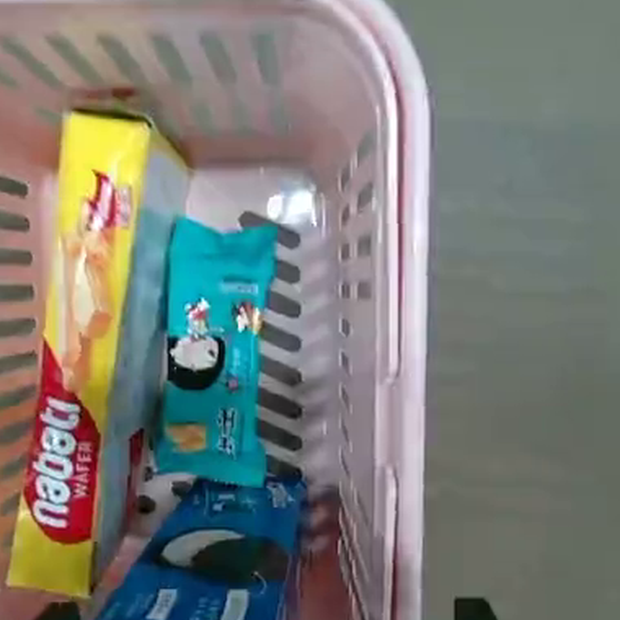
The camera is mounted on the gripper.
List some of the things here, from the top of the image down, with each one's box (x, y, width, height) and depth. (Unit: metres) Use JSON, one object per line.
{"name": "yellow wafer box", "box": [8, 113, 181, 484], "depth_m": 0.238}
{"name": "teal snack packet", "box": [157, 219, 122, 267], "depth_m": 0.304}

